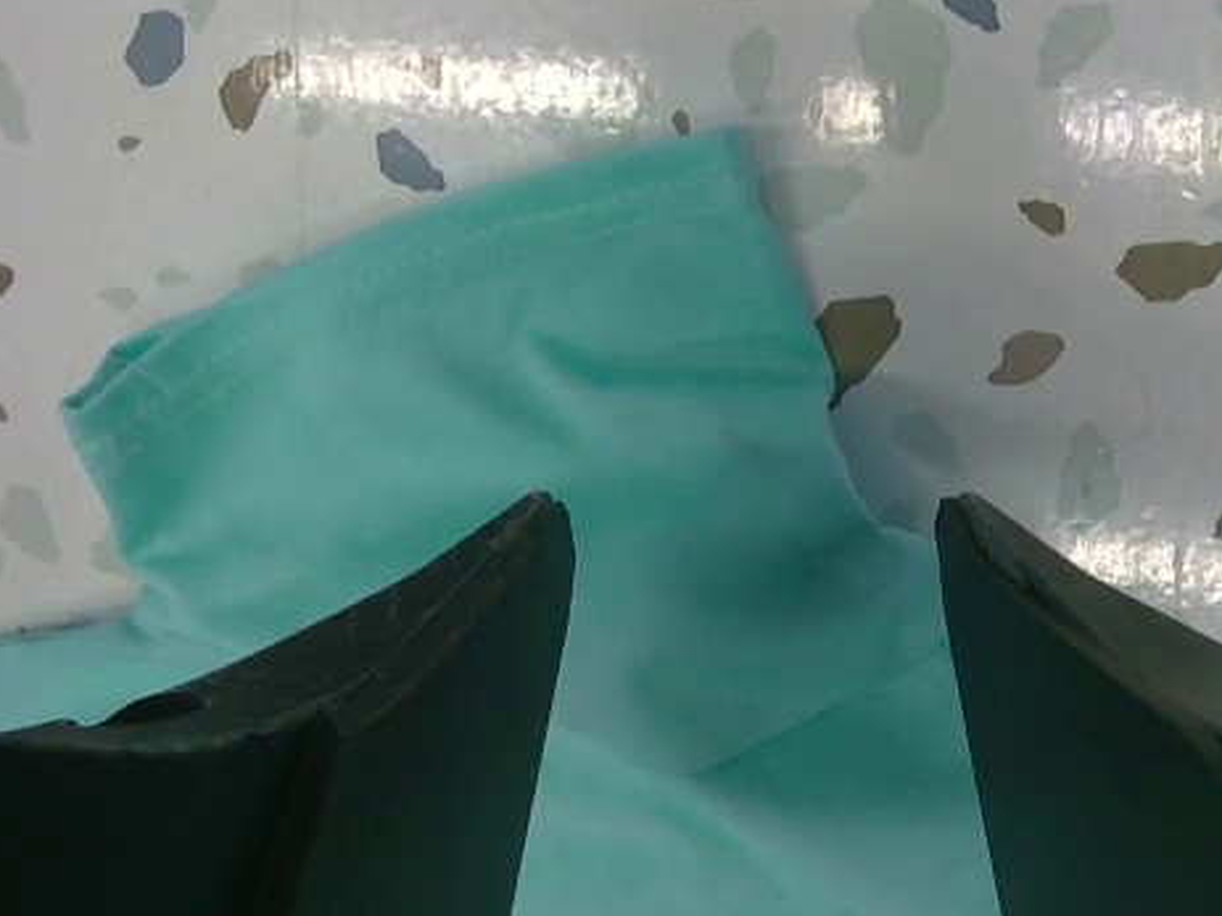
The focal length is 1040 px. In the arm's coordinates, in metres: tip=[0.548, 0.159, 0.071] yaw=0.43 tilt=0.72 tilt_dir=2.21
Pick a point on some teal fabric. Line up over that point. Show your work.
Teal fabric: at (589, 333)
Where the gripper would land: (799, 438)
Gap right in the picture ≈ -0.040 m
Gap up in the picture ≈ 0.018 m
Picture right, in the arm's axes = (cos(yaw), sin(yaw)) = (cos(0.43), sin(0.43)) = (0.909, 0.417)
Picture up, in the arm's axes = (-sin(yaw), cos(yaw)) = (-0.417, 0.909)
Move = gap right × picture right + gap up × picture up = -0.040 × (0.909, 0.417) + 0.018 × (-0.417, 0.909) = (-0.044, 0.000) m
Target = tip + move = (0.548, 0.159) + (-0.044, 0.000) = (0.504, 0.159) m
Length of the move = √((-0.044)² + 0.000²) = 0.044 m
Lined up already (within 0.02 m)? 0.044 ≥ 0.02, so no
